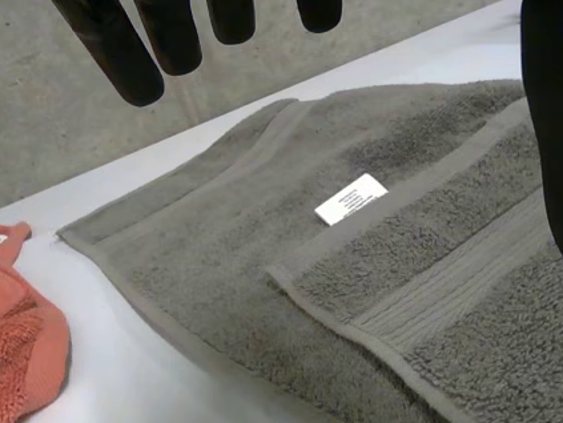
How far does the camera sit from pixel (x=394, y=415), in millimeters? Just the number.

205

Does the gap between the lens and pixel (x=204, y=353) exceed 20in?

No.

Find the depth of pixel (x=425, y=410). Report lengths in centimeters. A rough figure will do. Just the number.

20

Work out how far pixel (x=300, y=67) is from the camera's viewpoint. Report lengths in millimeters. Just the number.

747

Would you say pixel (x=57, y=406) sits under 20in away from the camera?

Yes.

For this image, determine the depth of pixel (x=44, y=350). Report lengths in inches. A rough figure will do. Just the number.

11

